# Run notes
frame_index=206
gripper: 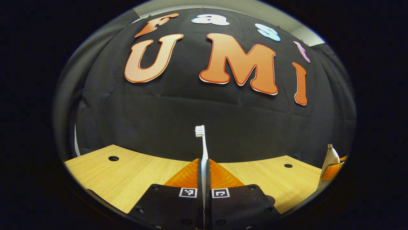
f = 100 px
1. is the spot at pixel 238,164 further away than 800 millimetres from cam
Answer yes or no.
no
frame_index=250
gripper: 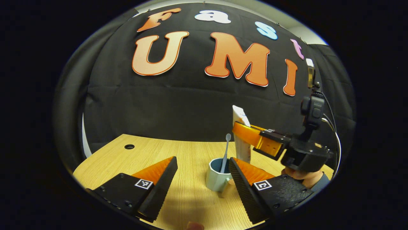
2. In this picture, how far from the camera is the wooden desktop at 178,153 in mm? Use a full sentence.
The wooden desktop at 178,153 appears at a camera distance of 434 millimetres.
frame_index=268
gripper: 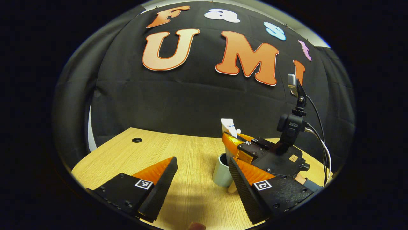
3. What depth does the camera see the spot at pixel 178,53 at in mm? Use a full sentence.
Along the camera's viewing axis, the spot at pixel 178,53 is 409 millimetres out.
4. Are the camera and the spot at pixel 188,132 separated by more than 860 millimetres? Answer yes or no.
no
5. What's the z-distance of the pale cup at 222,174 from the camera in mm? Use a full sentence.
The photo places the pale cup at 222,174 at a depth of 238 millimetres.
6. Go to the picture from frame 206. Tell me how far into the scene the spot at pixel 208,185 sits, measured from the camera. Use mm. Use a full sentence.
The range from the camera to the spot at pixel 208,185 is 75 millimetres.
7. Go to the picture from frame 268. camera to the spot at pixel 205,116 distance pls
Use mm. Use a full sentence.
The distance from the camera to the spot at pixel 205,116 is 542 millimetres.
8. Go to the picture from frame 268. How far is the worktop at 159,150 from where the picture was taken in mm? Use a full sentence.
The distance from the camera to the worktop at 159,150 is 396 millimetres.
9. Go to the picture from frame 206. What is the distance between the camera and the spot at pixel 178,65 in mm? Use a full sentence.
The distance between the lens and the spot at pixel 178,65 is 366 millimetres.
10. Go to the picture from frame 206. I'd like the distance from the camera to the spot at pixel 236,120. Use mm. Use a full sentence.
The distance from the camera to the spot at pixel 236,120 comes out to 411 millimetres.
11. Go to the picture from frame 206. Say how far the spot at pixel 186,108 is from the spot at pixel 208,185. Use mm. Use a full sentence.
From the spot at pixel 186,108 to the spot at pixel 208,185 it is 347 millimetres.
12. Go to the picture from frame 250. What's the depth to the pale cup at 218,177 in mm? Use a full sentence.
Looking through the camera, the pale cup at 218,177 is about 215 millimetres away.
